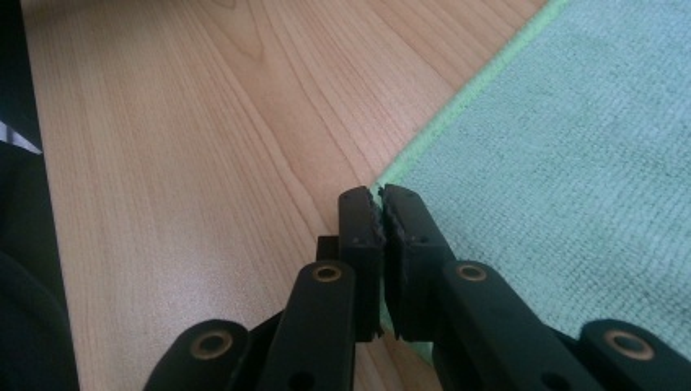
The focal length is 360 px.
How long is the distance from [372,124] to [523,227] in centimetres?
6.4

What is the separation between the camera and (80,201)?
135 mm

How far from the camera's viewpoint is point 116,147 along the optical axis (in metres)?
0.143

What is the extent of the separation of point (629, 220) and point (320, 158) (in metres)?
0.092

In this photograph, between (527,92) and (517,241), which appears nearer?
(517,241)

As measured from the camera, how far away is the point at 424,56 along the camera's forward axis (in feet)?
0.461

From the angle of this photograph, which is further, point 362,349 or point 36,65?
point 36,65

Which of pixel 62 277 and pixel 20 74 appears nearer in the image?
pixel 62 277

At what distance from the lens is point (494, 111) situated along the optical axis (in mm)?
126

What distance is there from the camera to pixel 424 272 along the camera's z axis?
72mm

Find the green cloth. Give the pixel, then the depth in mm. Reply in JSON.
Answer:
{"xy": [571, 163], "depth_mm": 95}

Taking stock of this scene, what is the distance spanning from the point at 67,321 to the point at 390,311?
0.114 metres

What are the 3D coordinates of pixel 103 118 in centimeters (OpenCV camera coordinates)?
(-10.4, -3.3, 15.1)

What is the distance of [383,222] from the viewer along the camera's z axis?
9.2 centimetres

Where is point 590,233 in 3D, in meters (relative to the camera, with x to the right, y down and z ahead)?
(0.062, 0.010, 0.088)

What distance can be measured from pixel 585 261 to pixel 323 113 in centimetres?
9.6

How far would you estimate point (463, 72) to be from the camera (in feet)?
0.442

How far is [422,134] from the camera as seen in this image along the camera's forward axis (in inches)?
4.98
